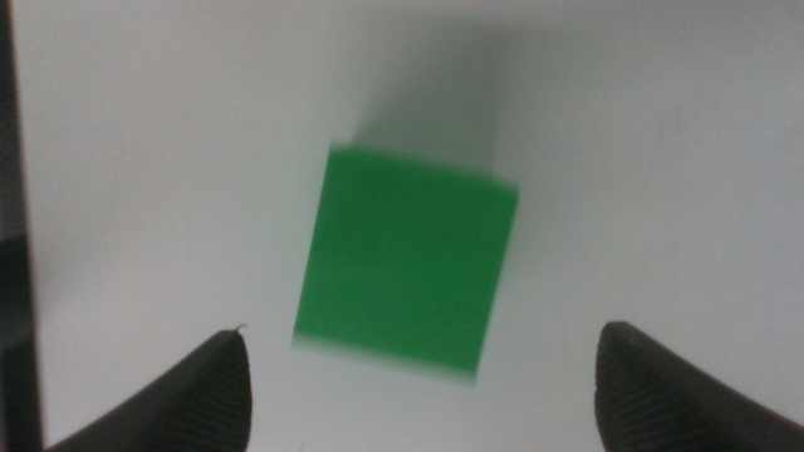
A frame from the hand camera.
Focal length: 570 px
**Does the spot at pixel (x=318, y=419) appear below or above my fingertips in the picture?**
Below.

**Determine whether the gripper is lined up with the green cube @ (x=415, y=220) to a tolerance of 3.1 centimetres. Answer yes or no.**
Yes.

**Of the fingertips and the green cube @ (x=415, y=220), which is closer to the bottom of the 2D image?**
The fingertips.

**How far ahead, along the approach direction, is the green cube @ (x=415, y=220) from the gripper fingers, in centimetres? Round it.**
4

